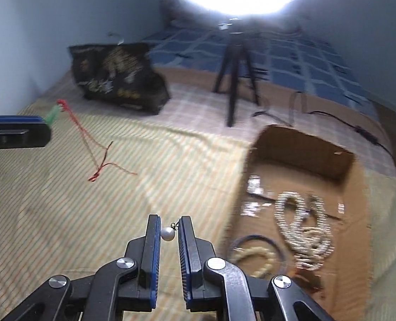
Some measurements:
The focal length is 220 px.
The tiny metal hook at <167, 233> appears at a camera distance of 0.116 metres.
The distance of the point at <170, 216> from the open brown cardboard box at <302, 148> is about 0.217 metres.
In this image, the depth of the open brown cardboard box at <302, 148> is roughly 0.306 metres.
